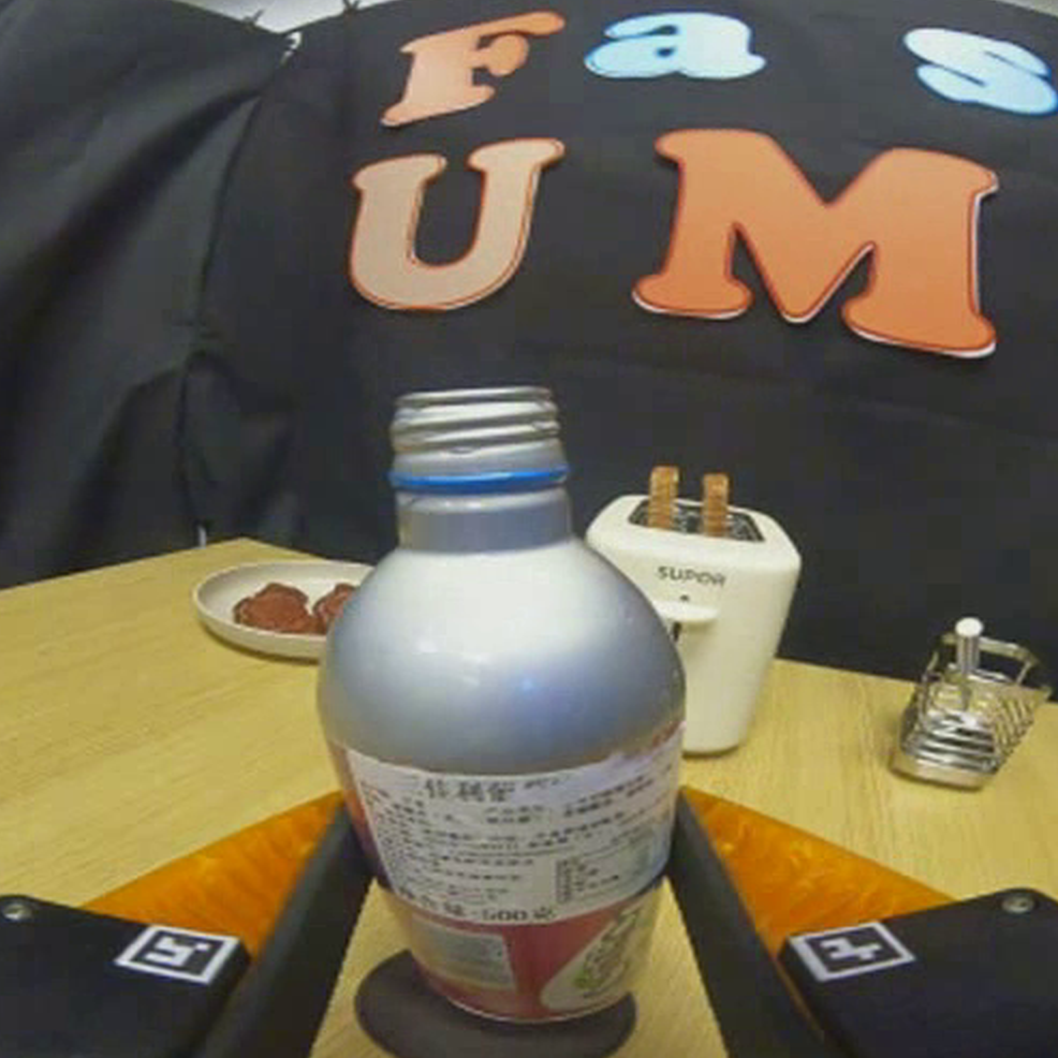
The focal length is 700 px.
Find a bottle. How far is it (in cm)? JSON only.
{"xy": [505, 664], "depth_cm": 10.0}
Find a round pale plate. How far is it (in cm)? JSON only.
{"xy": [303, 571], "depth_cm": 69.4}
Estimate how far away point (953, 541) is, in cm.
59.6
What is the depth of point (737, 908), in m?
0.09
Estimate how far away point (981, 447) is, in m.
0.56
